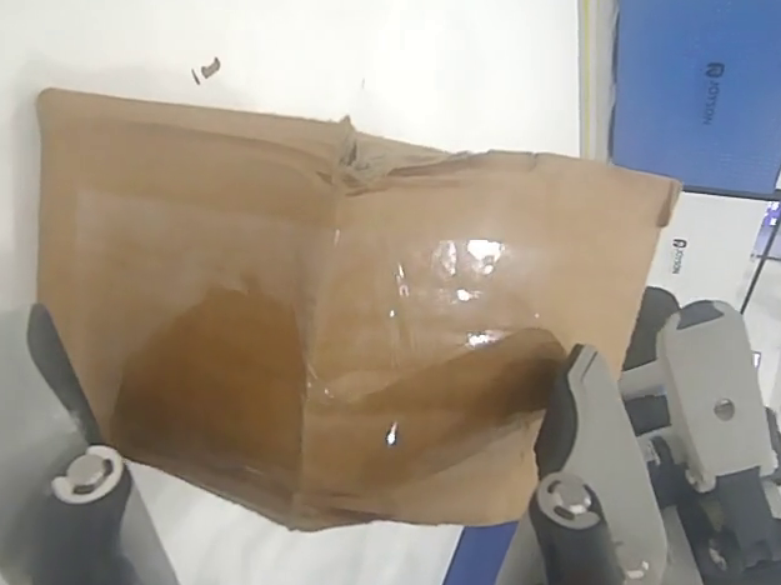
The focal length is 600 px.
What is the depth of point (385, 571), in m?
0.42
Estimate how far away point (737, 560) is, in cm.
17.5
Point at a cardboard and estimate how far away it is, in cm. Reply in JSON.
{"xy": [329, 324], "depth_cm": 10.3}
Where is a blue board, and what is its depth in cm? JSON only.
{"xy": [717, 54], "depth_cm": 290.5}
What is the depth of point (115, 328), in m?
0.12
